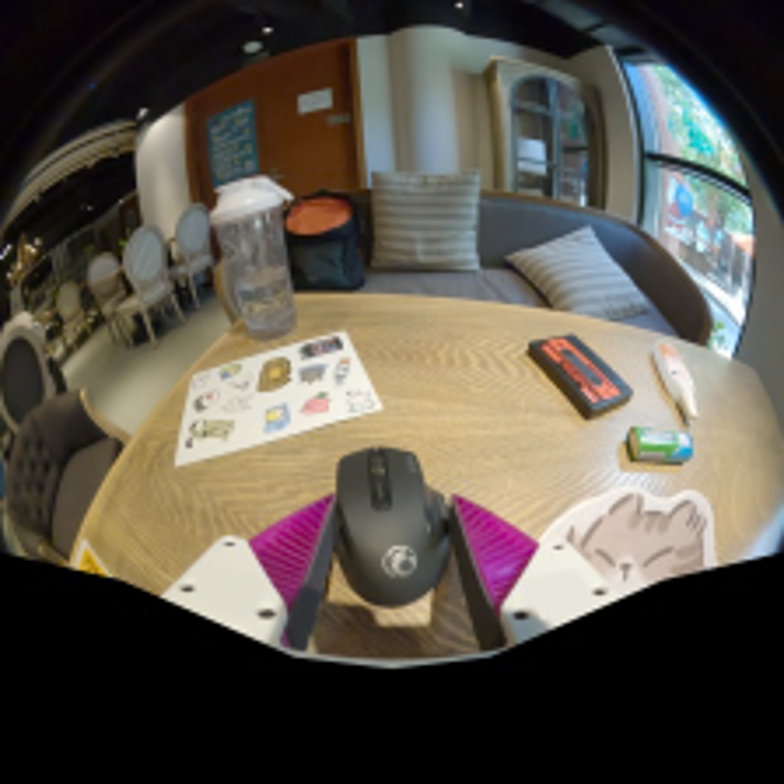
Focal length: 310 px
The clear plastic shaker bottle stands 0.21 meters high.
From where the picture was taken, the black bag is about 1.00 meters away.
